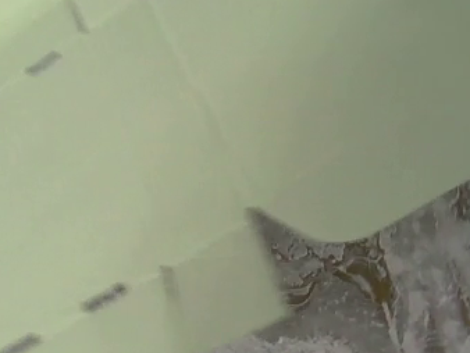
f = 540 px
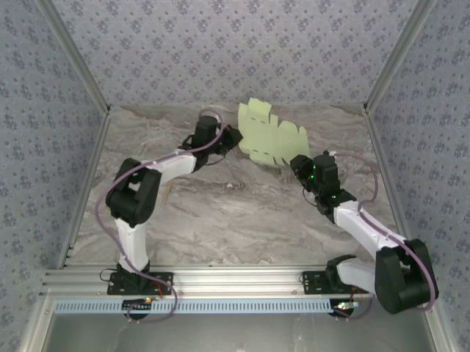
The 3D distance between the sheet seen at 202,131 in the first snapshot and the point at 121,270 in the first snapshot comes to 6.8 cm.
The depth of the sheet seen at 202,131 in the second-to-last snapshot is 23.3 cm.
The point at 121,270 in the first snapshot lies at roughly 21.2 cm from the camera.
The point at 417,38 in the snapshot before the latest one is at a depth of 21.6 cm.
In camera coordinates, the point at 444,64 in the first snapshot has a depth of 21.1 cm.
